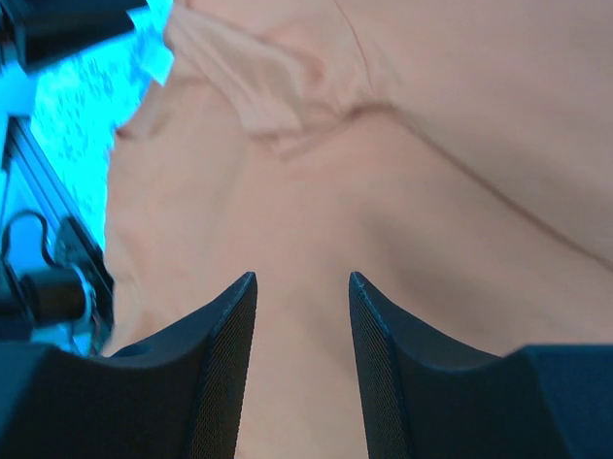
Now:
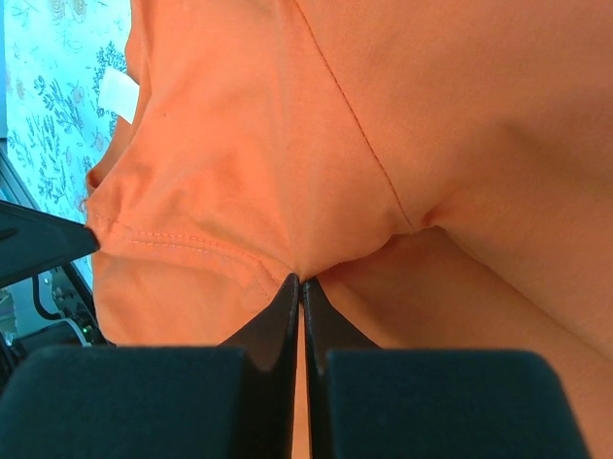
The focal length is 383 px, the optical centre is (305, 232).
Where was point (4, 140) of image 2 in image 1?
[28, 117]
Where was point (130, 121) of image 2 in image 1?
[162, 84]
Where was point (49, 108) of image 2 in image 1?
[83, 81]
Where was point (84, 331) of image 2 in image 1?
[85, 276]
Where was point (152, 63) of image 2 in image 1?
[188, 36]
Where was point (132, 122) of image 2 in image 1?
[164, 85]
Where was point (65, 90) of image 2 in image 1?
[102, 66]
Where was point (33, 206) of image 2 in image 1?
[49, 172]
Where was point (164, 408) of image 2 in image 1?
on the gripper
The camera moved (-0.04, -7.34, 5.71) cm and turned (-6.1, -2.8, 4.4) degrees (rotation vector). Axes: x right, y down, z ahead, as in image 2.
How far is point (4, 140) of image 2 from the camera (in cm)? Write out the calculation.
In image 1: (28, 117)
Lens distortion: small
Corrected for the turn = (28, 117) rotated by (6.1, 2.8, -4.4) degrees = (37, 97)
Shift in y = 97 − 140 = -43 px
Pixels from centre = 97 − 232 = -135 px
Depth = (focal length × move down − pixels from centre × move ahead) / shift = (383 × (-7.34) − (-135) × 5.71) / (-43) = (-2811.22 − (-770.85)) / (-43) = -2040.37 / (-43) = 47.5 cm
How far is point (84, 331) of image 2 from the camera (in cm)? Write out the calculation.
In image 1: (85, 276)
Lens distortion: small
Corrected for the turn = (85, 276) rotated by (6.1, 2.8, -4.4) degrees = (113, 250)
Shift in y = 250 − 331 = -81 px
Pixels from centre = 250 − 232 = 18 px
Depth = (focal length × move down − pixels from centre × move ahead) / shift = (383 × (-7.34) − 18 × 5.71) / (-81) = (-2811.22 − 102.78) / (-81) = -2914 / (-81) = 36.0 cm
